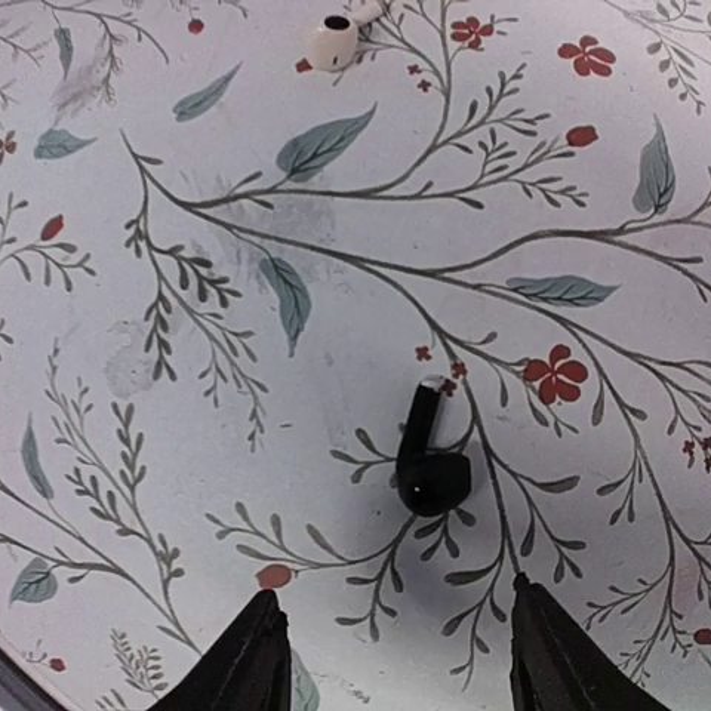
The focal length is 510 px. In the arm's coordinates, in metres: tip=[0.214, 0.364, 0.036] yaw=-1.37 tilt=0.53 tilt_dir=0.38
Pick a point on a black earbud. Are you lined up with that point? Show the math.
Black earbud: at (431, 480)
Spot straight below the gripper: (410, 564)
Offset right in the image ≈ 0.006 m
Offset up in the image ≈ 0.024 m
Image right, in the arm's axes = (cos(yaw), sin(yaw)) = (cos(-1.37), sin(-1.37)) = (0.199, -0.980)
Image up, in the arm's axes = (-sin(yaw), cos(yaw)) = (0.980, 0.199)
Move = offset right × image right + offset up × image up = 0.006 × (0.199, -0.980) + 0.024 × (0.980, 0.199) = (0.025, -0.001) m
Target = tip + move = (0.214, 0.364) + (0.025, -0.001) = (0.239, 0.363) m
Distance to move = √(0.025² + (-0.001)²) = 0.025 m
Lined up (within 0.02 m)? 0.025 ≥ 0.02, so no
